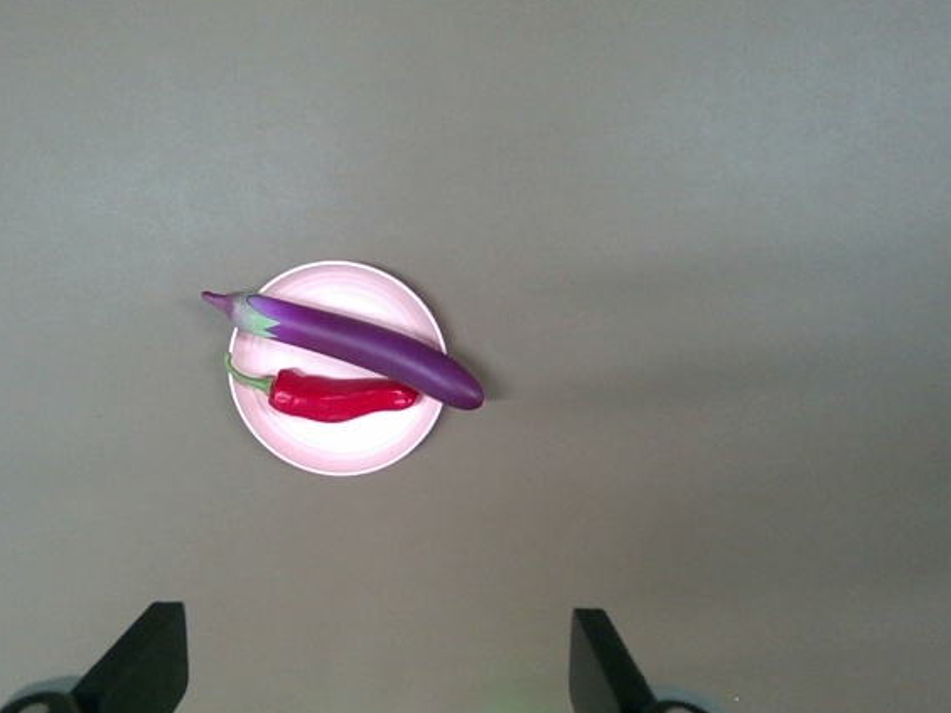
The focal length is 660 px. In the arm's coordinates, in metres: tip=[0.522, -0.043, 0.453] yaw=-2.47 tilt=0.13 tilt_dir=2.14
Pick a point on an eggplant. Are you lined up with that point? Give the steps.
Eggplant: pixel (356, 339)
Going straight down, the gripper lands at: (413, 372)
Gap right in the image ≈ -0.046 m
Gap up in the image ≈ 0.029 m
Image right, in the arm's axes = (cos(yaw), sin(yaw)) = (cos(-2.47), sin(-2.47)) = (-0.783, -0.622)
Image up, in the arm's axes = (-sin(yaw), cos(yaw)) = (0.622, -0.783)
Move = gap right × image right + gap up × image up = -0.046 × (-0.783, -0.622) + 0.029 × (0.622, -0.783) = (0.054, 0.006) m
Target = tip + move = (0.522, -0.043) + (0.054, 0.006) = (0.576, -0.037) m
Distance to move = √(0.054² + 0.006²) = 0.054 m
Lined up (within 0.02 m)? 0.054 ≥ 0.02, so no
